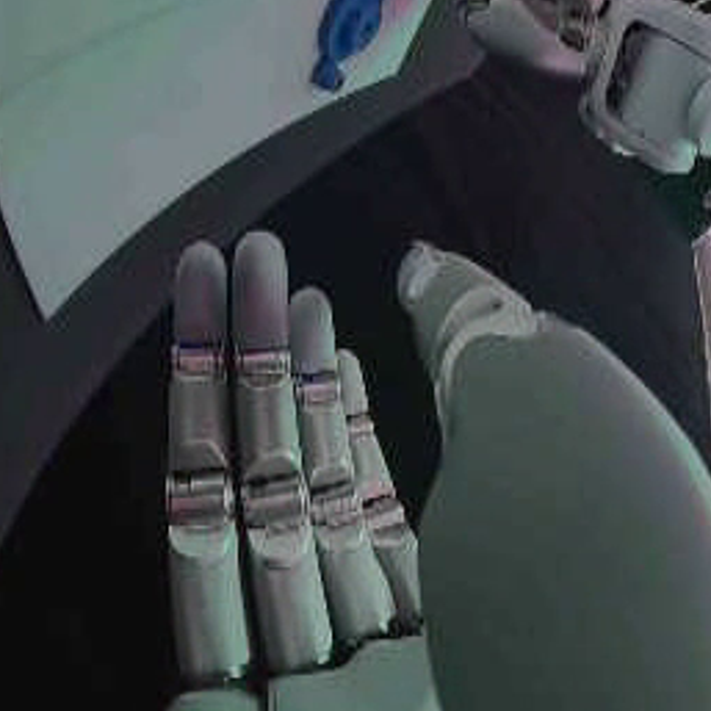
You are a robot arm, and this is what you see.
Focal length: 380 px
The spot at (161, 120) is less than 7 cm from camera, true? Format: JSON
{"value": false}
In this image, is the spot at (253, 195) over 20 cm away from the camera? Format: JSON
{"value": true}
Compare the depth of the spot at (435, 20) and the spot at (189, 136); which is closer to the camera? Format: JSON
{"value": "spot at (189, 136)"}
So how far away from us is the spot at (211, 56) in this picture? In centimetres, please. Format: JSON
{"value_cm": 18.0}
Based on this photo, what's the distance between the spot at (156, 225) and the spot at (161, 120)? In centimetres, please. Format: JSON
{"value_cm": 7.5}
